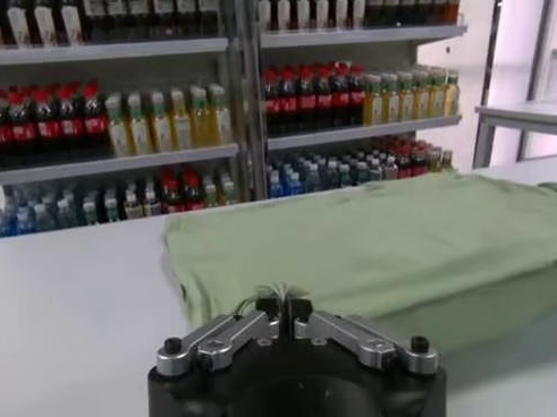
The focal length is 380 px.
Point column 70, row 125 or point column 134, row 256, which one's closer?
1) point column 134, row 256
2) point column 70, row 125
1
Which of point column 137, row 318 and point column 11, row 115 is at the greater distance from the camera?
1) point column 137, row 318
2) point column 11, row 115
2
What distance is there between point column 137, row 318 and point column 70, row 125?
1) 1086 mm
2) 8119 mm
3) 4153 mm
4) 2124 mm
1
